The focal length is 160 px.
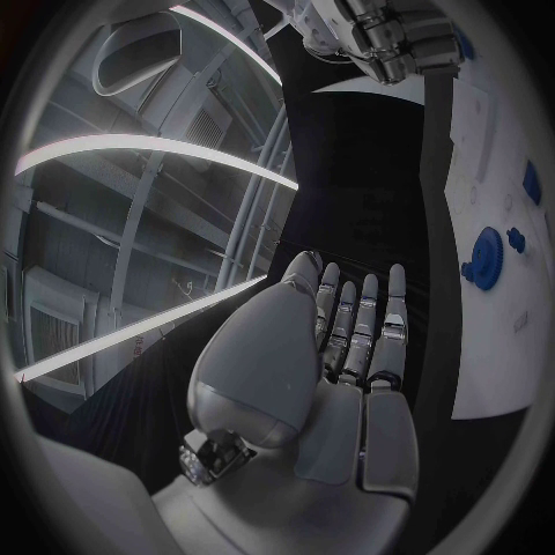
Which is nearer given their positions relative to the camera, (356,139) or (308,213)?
(356,139)

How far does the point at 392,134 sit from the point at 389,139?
44mm

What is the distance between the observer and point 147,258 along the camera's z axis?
5.803 feet

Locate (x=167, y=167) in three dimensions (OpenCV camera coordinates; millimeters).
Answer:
(-1551, -1236, 1629)

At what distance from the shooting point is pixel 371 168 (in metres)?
1.11

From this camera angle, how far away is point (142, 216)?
1.54 metres

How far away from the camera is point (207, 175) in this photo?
6.904ft

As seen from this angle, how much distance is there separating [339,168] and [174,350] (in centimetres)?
180.3

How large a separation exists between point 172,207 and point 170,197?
0.670ft

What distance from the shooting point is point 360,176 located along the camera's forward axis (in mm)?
1251

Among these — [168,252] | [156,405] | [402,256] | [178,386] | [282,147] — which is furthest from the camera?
[282,147]

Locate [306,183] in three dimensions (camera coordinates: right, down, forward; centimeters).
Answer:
(33.0, -92.1, 173.8)

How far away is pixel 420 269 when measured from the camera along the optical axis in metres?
0.83

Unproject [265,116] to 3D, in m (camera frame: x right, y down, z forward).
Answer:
(-0.276, -2.546, 2.437)

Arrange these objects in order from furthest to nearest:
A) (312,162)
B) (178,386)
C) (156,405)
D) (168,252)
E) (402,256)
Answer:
(168,252)
(312,162)
(402,256)
(178,386)
(156,405)

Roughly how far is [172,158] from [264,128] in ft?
5.83

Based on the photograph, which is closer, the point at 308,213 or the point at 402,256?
the point at 402,256

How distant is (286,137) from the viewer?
2429 mm

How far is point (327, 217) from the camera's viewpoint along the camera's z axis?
1445 mm

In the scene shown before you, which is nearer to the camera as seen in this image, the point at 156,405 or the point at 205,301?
the point at 156,405

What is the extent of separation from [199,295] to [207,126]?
7.249 feet

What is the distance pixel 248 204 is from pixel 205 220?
2.209ft

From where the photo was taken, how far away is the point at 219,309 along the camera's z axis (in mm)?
1263
